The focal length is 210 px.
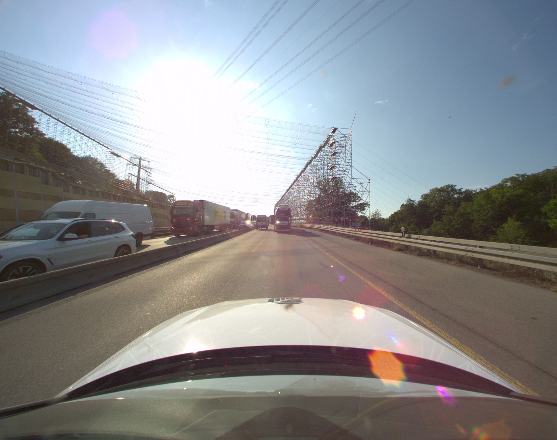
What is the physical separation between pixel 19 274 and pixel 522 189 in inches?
4523

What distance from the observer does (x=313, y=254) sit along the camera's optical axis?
9798 millimetres

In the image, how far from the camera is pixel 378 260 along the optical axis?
819 cm

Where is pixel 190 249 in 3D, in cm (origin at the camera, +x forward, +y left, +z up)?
(1104, 487, -161)

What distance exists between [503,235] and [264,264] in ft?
163

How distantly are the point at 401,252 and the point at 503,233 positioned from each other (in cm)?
4305

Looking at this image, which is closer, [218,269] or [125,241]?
[218,269]

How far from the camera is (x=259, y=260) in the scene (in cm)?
830

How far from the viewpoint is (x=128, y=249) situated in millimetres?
7705

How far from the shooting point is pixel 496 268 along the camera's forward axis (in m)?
5.98

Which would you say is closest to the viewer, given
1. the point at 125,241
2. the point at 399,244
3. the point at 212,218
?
the point at 125,241

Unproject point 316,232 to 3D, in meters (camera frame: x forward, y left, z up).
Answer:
(28.79, -4.69, -1.86)

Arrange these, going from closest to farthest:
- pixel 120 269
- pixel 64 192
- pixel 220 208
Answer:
1. pixel 120 269
2. pixel 220 208
3. pixel 64 192

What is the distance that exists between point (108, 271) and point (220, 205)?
2537 centimetres

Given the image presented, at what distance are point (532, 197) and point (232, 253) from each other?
10070 cm

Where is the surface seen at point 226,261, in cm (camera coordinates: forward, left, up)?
(825, 222, -166)

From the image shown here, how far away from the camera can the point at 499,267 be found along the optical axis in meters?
6.54

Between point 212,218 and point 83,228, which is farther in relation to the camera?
point 212,218

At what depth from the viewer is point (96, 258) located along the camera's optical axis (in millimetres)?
6319

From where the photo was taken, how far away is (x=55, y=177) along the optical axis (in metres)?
51.2

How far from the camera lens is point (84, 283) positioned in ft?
16.6

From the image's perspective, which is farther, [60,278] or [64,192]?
[64,192]

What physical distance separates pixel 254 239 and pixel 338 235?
9.14 metres
